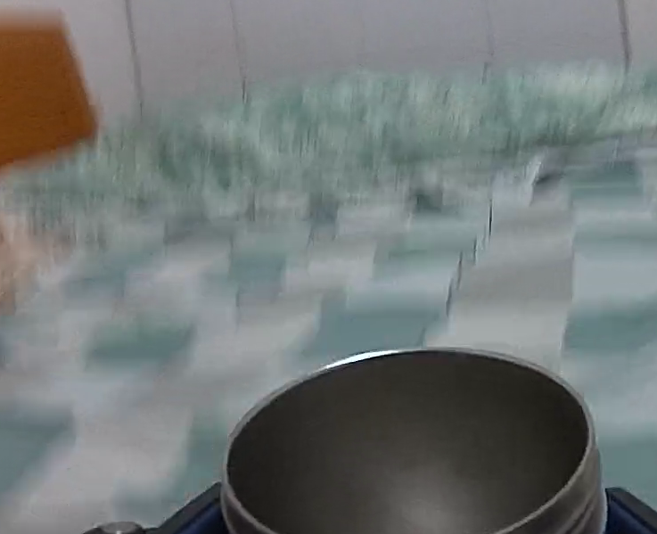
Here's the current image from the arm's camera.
* **the spot at pixel column 205, row 34 camera depth:** 2.3 m
* **depth to the spot at pixel column 258, row 63:** 2.3 m
* **the spot at pixel column 569, row 20 camera distance:** 1.9 m
* **the spot at pixel column 391, row 69 vs the spot at pixel column 141, row 424 closest:** the spot at pixel column 141, row 424
* **more distant of the spot at pixel column 189, row 239 / the spot at pixel column 539, row 439:** the spot at pixel column 189, row 239
